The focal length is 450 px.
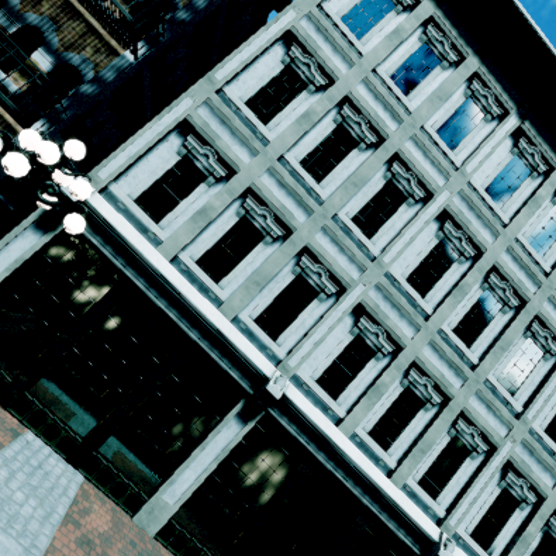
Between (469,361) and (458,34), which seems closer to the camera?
(469,361)

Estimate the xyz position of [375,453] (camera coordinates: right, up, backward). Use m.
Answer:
(2.06, -3.73, -9.26)

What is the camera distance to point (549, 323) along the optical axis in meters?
10.5

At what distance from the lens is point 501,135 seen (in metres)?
10.7

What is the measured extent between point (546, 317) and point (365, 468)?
5.67 metres

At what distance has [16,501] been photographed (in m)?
5.55

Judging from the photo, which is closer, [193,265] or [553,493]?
[193,265]

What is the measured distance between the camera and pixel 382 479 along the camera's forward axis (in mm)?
8916

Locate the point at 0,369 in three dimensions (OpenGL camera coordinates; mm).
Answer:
(-4791, -1599, -7773)

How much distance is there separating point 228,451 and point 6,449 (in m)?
3.67

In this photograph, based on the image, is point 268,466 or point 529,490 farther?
point 529,490

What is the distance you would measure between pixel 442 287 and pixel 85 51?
29.9 ft

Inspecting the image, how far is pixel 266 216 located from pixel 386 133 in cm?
330

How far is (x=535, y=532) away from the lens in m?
9.78

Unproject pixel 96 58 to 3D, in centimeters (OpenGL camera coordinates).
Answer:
(-375, 451, -972)

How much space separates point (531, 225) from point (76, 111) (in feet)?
34.3

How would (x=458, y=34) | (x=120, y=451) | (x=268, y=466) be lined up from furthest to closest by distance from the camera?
(x=458, y=34) > (x=268, y=466) > (x=120, y=451)

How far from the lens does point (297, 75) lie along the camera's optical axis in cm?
981

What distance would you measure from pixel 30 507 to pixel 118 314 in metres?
3.51

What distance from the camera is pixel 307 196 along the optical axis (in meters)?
9.34

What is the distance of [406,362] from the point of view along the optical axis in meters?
9.46

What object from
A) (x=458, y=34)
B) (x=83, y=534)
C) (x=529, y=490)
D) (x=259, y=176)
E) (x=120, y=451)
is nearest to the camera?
(x=83, y=534)

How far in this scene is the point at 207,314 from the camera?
834 cm
